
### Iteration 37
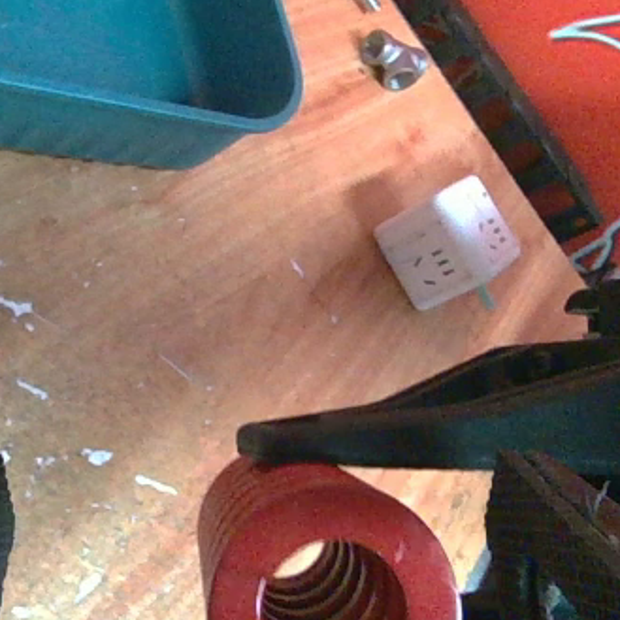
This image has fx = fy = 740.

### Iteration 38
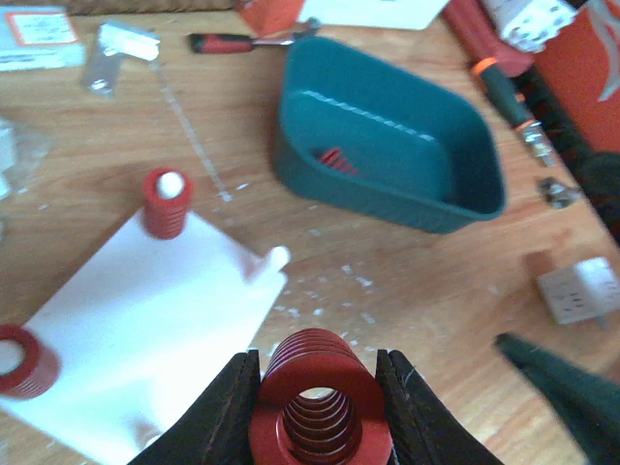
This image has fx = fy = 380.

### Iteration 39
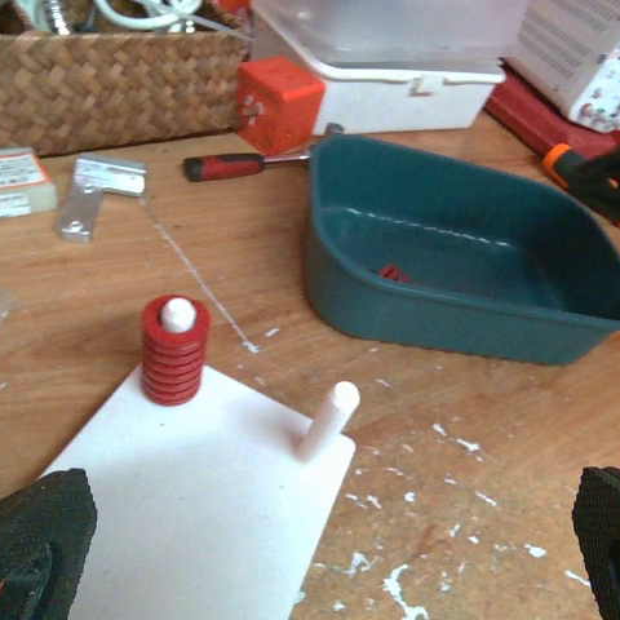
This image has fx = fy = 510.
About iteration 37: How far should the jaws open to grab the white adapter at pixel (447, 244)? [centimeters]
7.2 centimetres
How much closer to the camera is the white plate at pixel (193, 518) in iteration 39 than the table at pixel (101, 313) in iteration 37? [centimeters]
9.0 centimetres
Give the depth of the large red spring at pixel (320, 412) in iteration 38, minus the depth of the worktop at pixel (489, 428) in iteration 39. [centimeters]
-21.6 centimetres
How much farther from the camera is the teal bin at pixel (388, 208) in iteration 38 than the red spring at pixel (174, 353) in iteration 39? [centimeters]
13.4 centimetres
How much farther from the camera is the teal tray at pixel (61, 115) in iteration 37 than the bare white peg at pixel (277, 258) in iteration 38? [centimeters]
4.2 centimetres
